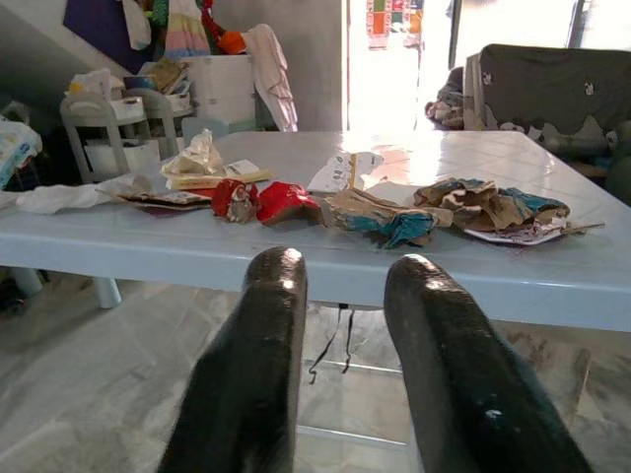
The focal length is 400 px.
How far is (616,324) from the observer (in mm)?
306

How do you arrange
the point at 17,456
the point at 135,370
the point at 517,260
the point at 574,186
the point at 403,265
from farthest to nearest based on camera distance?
1. the point at 135,370
2. the point at 17,456
3. the point at 574,186
4. the point at 517,260
5. the point at 403,265

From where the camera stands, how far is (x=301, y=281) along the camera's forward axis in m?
0.087

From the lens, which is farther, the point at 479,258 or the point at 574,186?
the point at 574,186

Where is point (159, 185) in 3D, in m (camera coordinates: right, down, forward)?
(-0.225, -0.071, 0.567)

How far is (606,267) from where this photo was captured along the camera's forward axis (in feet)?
1.090

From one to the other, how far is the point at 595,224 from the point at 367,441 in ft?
2.200

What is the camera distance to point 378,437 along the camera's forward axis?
998 mm

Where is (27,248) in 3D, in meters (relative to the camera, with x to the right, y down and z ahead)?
(-0.310, 0.014, 0.427)

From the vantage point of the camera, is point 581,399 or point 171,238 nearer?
point 171,238

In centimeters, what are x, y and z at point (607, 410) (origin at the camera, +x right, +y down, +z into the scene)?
(76.7, 46.2, 106.3)

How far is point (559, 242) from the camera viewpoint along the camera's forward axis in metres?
0.375

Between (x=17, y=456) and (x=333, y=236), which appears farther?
(x=17, y=456)

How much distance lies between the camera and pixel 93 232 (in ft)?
1.426

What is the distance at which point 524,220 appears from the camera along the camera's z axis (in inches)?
15.00

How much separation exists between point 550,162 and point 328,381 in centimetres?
82.6

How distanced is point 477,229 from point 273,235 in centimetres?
20.2

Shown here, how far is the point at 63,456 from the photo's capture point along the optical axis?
98.6 centimetres

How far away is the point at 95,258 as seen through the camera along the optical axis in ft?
1.340

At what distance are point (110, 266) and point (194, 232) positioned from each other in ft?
0.291

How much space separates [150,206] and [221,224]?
0.119 meters

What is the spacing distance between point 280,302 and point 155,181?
0.577 m

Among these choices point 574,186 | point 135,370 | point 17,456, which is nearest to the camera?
point 574,186
